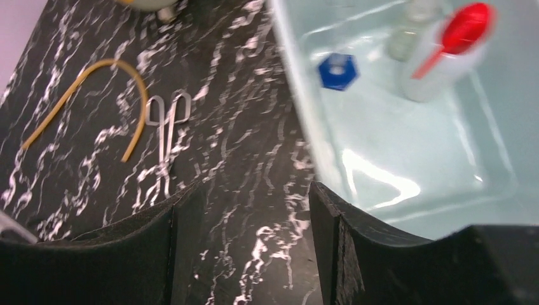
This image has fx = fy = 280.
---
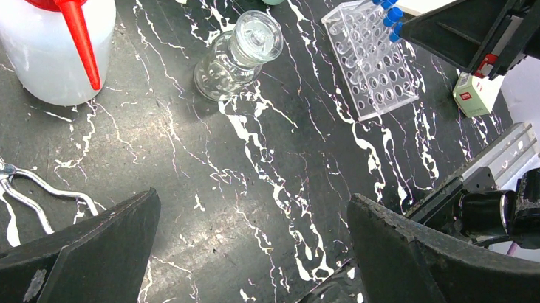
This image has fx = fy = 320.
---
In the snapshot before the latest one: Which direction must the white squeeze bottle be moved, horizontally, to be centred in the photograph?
left

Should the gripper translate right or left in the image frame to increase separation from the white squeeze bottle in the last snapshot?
right

